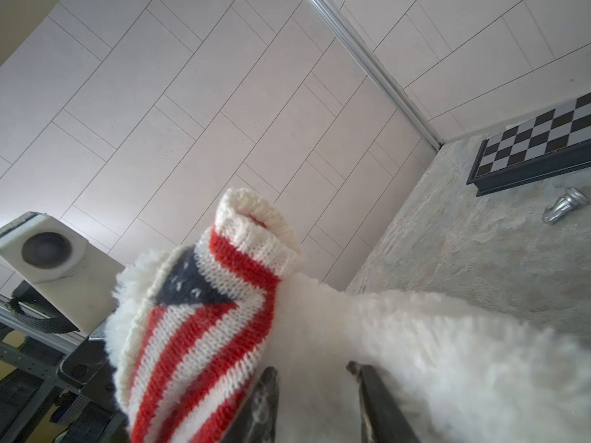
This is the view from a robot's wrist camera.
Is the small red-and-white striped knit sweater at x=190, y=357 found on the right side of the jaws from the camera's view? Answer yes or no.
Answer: no
